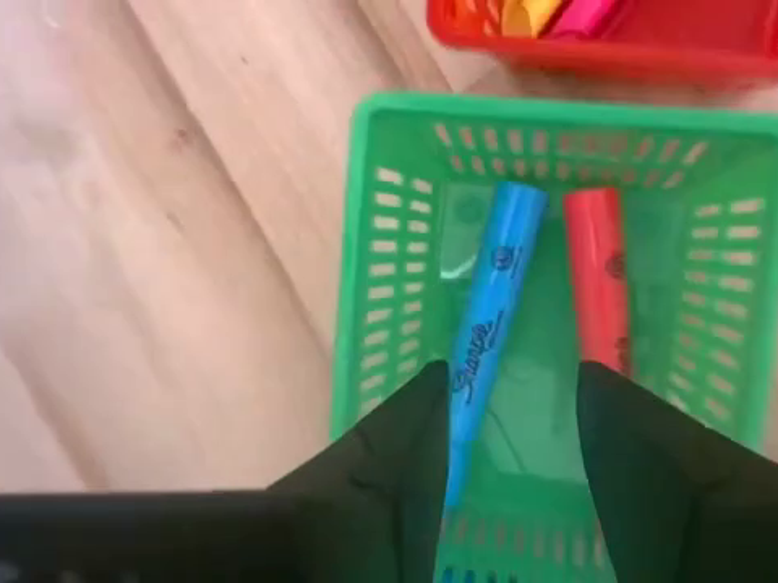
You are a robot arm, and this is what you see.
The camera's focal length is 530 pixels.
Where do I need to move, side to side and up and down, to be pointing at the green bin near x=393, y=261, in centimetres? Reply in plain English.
The in-plane displacement between the gripper axis and the green bin amounts to 3.4 cm left and 0.8 cm up.

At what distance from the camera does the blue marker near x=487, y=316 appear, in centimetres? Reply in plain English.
The blue marker near x=487, y=316 lies at roughly 17.8 cm from the camera.

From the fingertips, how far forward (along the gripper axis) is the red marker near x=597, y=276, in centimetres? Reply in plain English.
In the pointing direction, the distance still to close between the jaws and the red marker near x=597, y=276 is 6.6 cm.

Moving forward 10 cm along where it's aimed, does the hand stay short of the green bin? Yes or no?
no

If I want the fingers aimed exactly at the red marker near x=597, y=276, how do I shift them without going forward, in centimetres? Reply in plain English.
The end effector points straight at the red marker near x=597, y=276 after shifting 3.2 cm right and 0.2 cm up.

